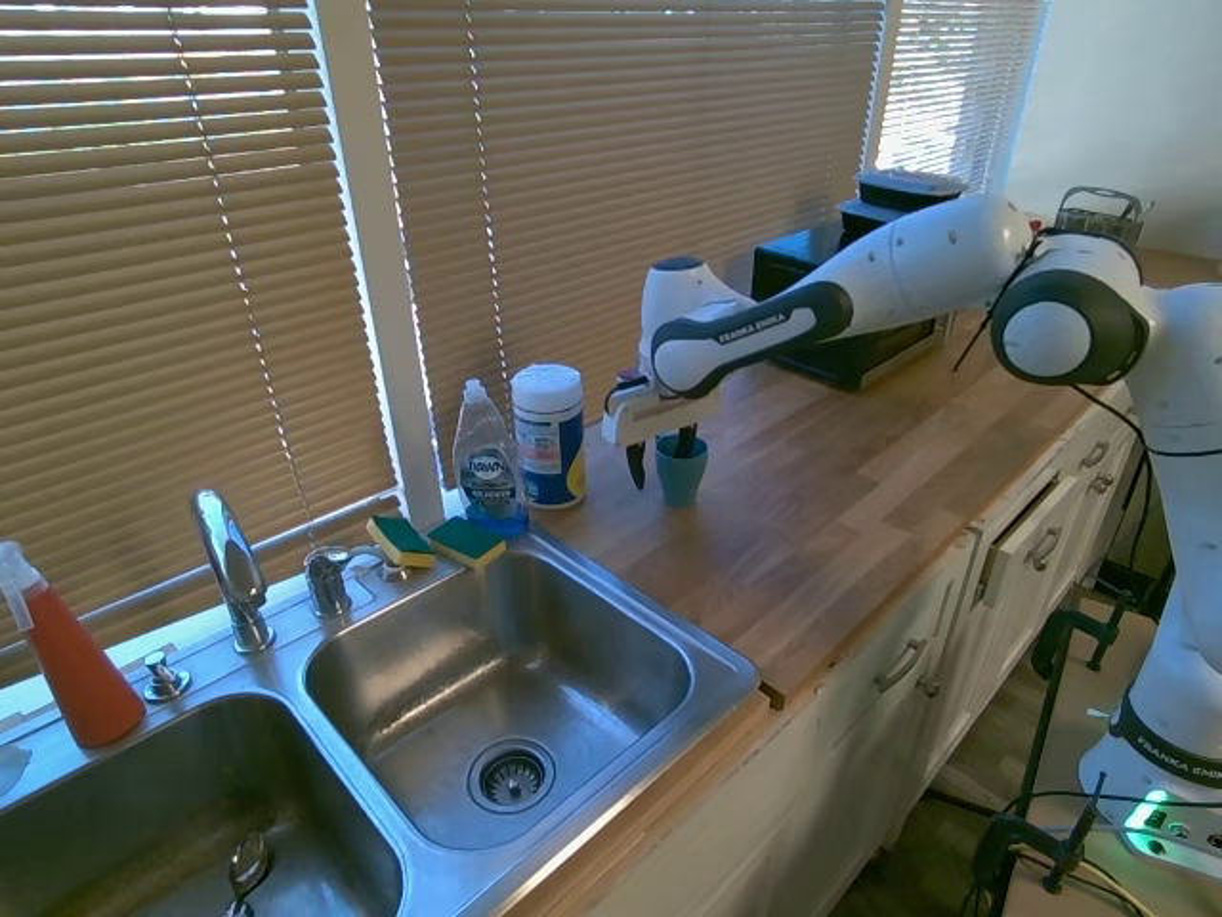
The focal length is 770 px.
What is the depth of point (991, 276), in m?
0.737
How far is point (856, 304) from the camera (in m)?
0.803
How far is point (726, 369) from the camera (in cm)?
88.9
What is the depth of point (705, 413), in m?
1.154
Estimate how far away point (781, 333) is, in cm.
83.8
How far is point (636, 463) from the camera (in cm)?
113.5
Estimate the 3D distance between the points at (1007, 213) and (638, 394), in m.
0.498
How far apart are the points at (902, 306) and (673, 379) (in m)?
0.267
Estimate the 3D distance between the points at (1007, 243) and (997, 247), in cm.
0.9
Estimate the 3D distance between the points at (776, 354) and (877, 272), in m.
0.134
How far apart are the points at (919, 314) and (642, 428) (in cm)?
41.7
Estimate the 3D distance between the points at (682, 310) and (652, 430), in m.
0.191
